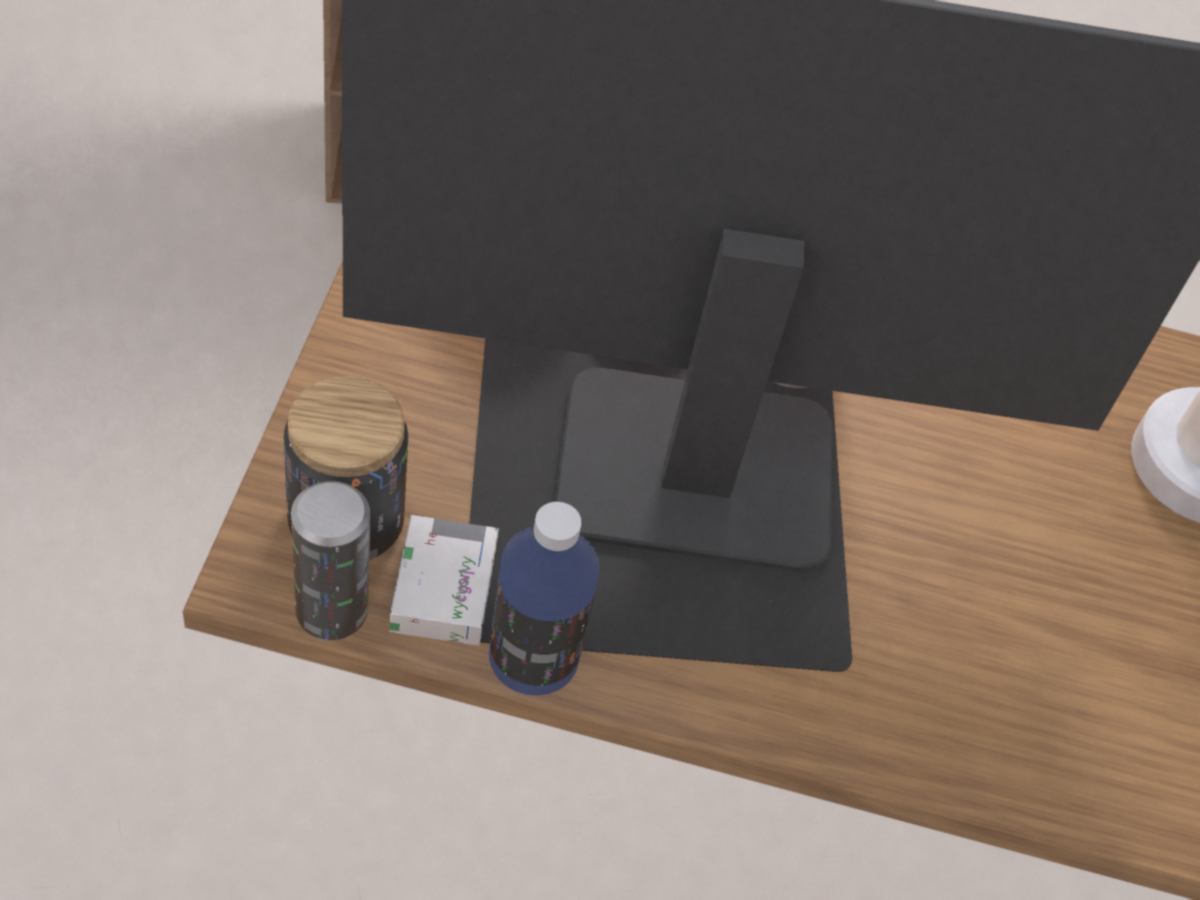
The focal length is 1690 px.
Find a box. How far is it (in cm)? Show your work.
Pixel: (444, 580)
Edge pixels: (433, 638), (452, 522)
Size in the image = √((452 − 433)² + (638 − 522)²) = 118 px
Physical size ≈ 9.1 cm
Distance = focal length × physical size ÷ size in the image = 1690 × 9.1 ÷ 118 = 130.3 cm
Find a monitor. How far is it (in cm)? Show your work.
Pixel: (767, 226)
Edge pixels: (342, 286), (1183, 286)
Size in the image = 1183 − 342 = 841 px
Physical size ≈ 58.6 cm
Distance = focal length × physical size ÷ size in the image = 1690 × 58.6 ÷ 841 = 117.8 cm
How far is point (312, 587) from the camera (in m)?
1.18
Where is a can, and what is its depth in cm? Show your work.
Pixel: (331, 559)
Edge pixels: (293, 561), (368, 561)
Size in the image = 368 − 293 = 75 px
Physical size ≈ 5.1 cm
Distance = focal length × physical size ÷ size in the image = 1690 × 5.1 ÷ 75 = 114.9 cm
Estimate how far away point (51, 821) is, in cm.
191.1
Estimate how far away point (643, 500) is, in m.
1.33
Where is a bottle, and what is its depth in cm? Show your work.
Pixel: (543, 603)
Edge pixels: (497, 591), (591, 605)
Size in the image = √((591 − 497)² + (605 − 591)²) = 95 px
Physical size ≈ 6.5 cm
Distance = focal length × physical size ÷ size in the image = 1690 × 6.5 ÷ 95 = 115.6 cm
